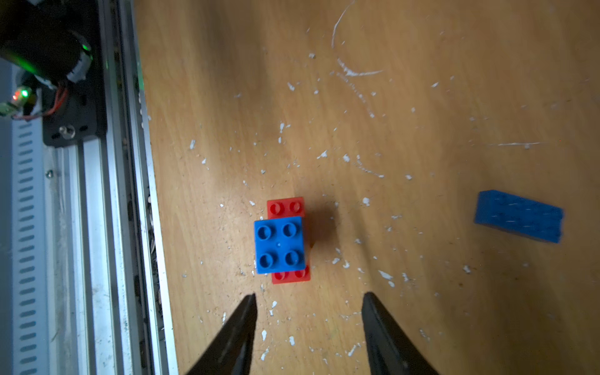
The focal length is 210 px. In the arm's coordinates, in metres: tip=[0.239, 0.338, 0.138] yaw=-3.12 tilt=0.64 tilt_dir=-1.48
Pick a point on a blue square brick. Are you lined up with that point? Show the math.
Blue square brick: pixel (279, 245)
Going straight down, the gripper lands at: (310, 259)
Offset right in the picture ~ -0.018 m
Offset up in the picture ~ 0.021 m
Picture right, in the arm's axes = (cos(yaw), sin(yaw)) = (cos(-3.12), sin(-3.12)) = (-1.000, -0.022)
Picture up, in the arm's axes = (-sin(yaw), cos(yaw)) = (0.022, -1.000)
Move = offset right * picture right + offset up * picture up = -0.018 * (-1.000, -0.022) + 0.021 * (0.022, -1.000) = (0.018, -0.021) m
Goal = tip + move = (0.239, 0.338) + (0.018, -0.021) = (0.257, 0.317) m
Length of the move = sqrt(0.018**2 + (-0.021)**2) = 0.028 m
Lined up (within 0.02 m)? 0.028 >= 0.02, so no
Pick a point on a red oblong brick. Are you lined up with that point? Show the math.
Red oblong brick: pixel (285, 208)
Going straight down, the gripper lands at: (310, 259)
Offset right in the picture ~ -0.020 m
Offset up in the picture ~ 0.046 m
Picture right, in the arm's axes = (cos(yaw), sin(yaw)) = (cos(-3.12), sin(-3.12)) = (-1.000, -0.022)
Picture up, in the arm's axes = (-sin(yaw), cos(yaw)) = (0.022, -1.000)
Move = offset right * picture right + offset up * picture up = -0.020 * (-1.000, -0.022) + 0.046 * (0.022, -1.000) = (0.021, -0.046) m
Goal = tip + move = (0.239, 0.338) + (0.021, -0.046) = (0.260, 0.292) m
Length of the move = sqrt(0.021**2 + (-0.046)**2) = 0.051 m
Lined up (within 0.02 m)? 0.051 >= 0.02, so no
